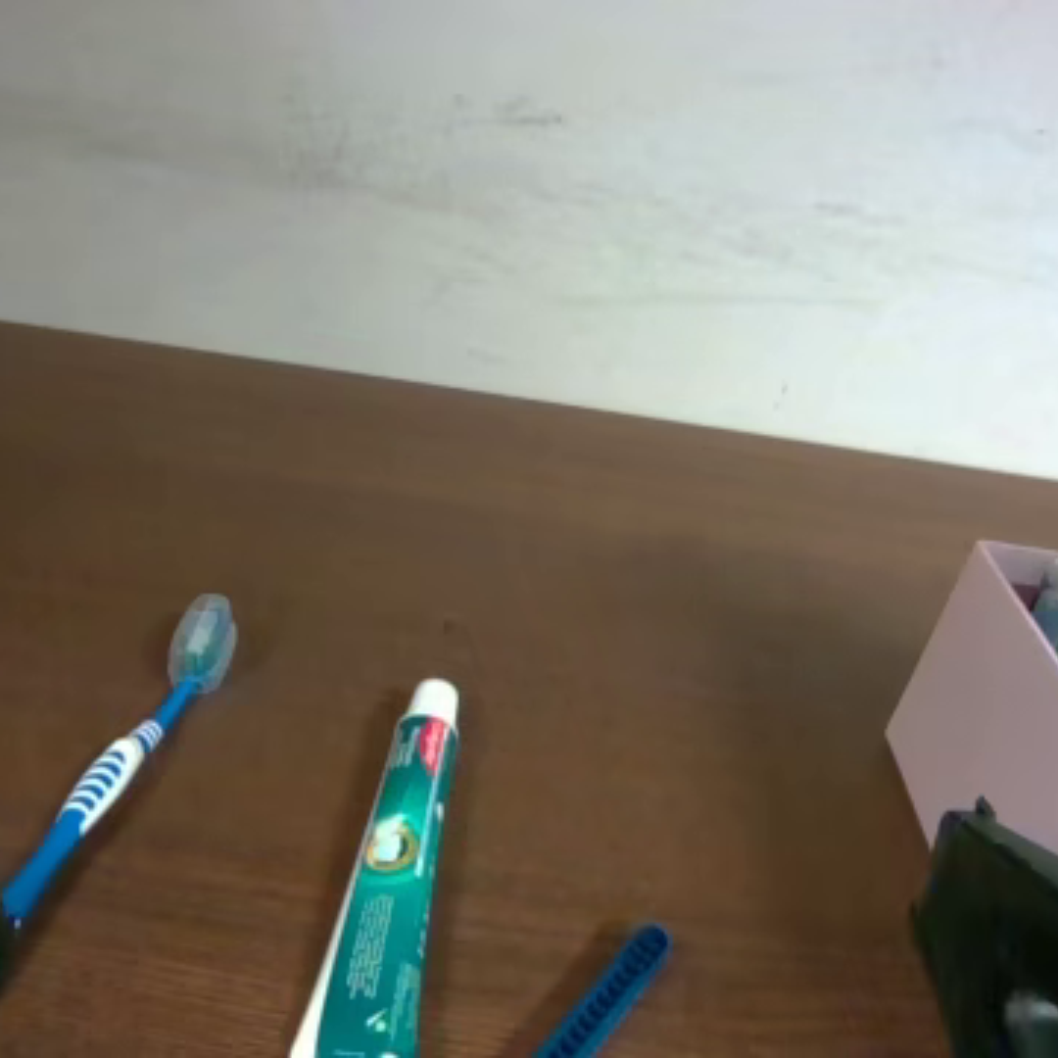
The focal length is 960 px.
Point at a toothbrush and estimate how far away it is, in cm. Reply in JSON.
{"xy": [210, 633], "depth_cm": 35.2}
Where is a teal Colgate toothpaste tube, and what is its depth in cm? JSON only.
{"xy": [365, 997], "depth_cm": 24.5}
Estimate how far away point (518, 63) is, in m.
0.525
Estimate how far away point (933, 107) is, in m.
0.515
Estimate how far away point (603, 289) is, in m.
0.585
